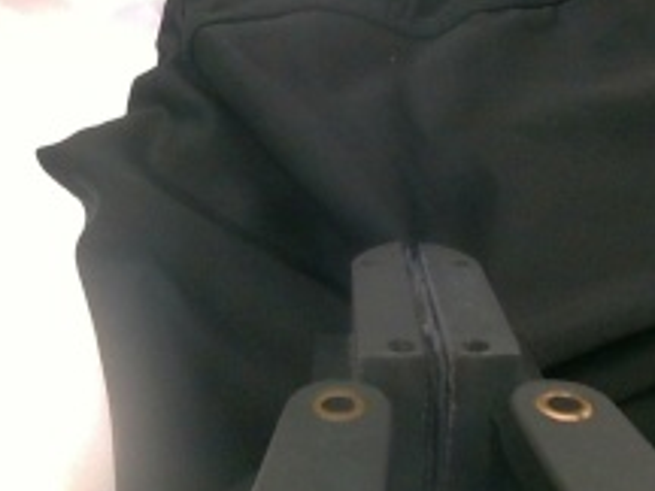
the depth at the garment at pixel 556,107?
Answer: Approx. 17.7 centimetres.
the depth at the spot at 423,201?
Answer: Approx. 17.0 centimetres.
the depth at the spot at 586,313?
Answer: Approx. 13.1 centimetres.
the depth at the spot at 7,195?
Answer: Approx. 19.1 centimetres.
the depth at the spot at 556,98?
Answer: Approx. 18.0 centimetres.
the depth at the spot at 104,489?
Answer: Approx. 12.8 centimetres.
